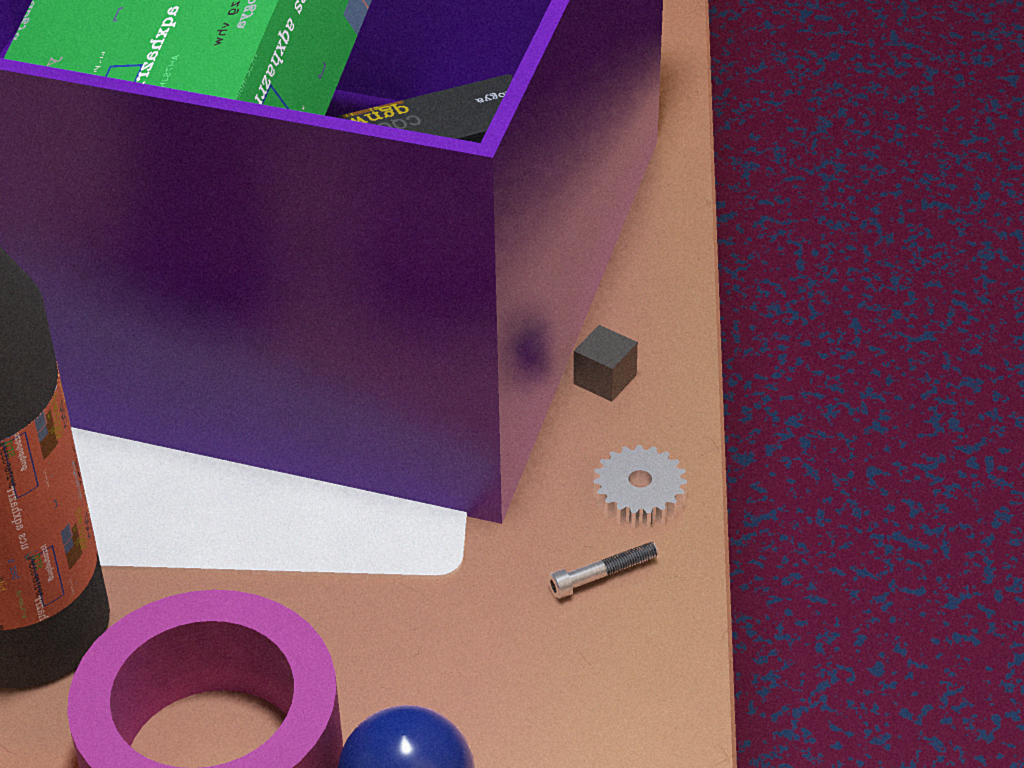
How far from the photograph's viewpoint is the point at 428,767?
0.890 metres

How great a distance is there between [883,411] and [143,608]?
131.1 centimetres

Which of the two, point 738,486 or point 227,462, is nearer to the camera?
point 227,462

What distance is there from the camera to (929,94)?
8.249 feet

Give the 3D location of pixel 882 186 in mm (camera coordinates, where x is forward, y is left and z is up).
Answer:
(2400, -398, 212)

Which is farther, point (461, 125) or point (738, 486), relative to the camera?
point (738, 486)

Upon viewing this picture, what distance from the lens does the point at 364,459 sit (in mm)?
1048

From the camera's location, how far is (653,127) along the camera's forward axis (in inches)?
48.59

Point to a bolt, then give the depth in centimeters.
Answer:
[599,569], 101.8 centimeters

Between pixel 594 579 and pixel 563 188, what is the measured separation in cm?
18.2

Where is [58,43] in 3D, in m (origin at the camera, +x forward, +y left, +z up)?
(1.075, 0.219, 0.164)

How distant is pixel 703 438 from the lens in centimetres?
108.9

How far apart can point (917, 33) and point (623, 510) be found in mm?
1675

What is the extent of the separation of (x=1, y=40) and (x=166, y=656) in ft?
1.656

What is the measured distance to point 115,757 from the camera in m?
0.899

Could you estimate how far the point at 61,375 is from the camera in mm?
1071

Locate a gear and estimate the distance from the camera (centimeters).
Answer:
[639, 500], 104.6 centimeters

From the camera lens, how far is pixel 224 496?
1.062m

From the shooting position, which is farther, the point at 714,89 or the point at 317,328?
the point at 714,89
